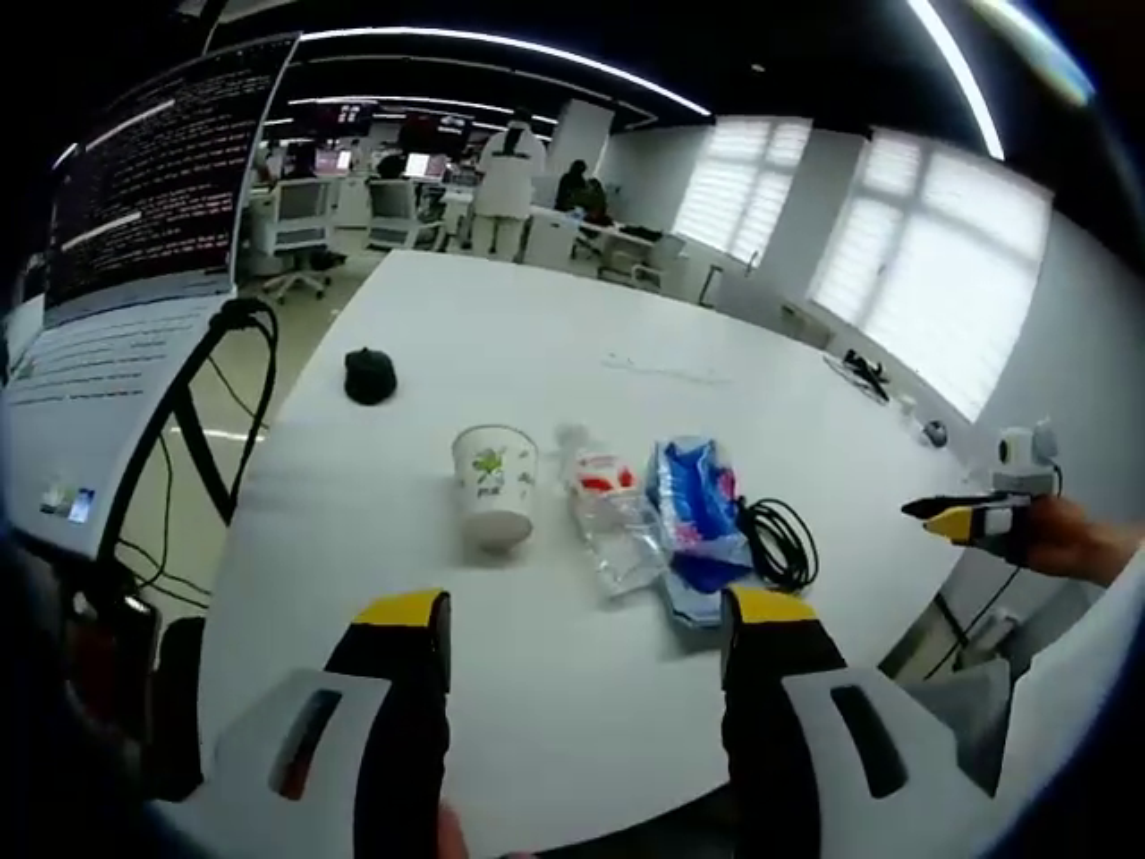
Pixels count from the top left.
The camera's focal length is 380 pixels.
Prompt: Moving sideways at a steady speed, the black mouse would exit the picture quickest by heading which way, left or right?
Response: Left

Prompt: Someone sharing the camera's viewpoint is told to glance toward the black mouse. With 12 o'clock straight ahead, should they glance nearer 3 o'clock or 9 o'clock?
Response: 9 o'clock

